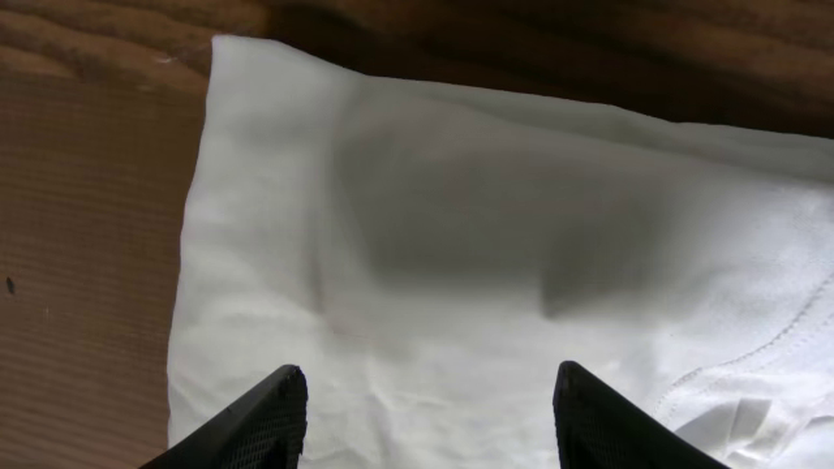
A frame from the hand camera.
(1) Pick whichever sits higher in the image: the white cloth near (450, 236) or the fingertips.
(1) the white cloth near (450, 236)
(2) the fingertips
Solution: 1
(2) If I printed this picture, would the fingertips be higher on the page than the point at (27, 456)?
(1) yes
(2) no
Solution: 1
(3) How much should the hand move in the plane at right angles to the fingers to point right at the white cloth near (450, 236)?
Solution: Right: 0.4 inches, then up: 0.5 inches.
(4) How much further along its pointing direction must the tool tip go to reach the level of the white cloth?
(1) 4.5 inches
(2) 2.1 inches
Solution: 2
